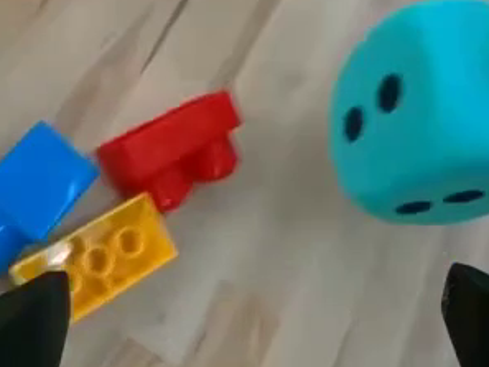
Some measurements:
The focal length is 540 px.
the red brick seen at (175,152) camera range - 24 centimetres
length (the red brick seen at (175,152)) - 7 centimetres
